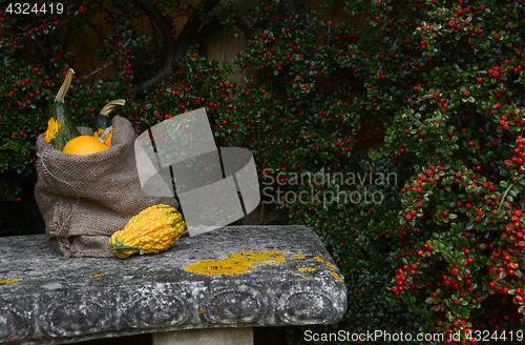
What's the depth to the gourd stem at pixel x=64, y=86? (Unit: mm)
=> 1093 millimeters.
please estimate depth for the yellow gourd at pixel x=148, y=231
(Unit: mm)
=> 1005 millimeters.
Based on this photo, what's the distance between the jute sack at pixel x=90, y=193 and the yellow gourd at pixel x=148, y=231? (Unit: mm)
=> 130 millimeters.
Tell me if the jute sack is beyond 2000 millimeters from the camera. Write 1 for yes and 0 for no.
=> 0
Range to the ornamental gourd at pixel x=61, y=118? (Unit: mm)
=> 1069 millimeters.
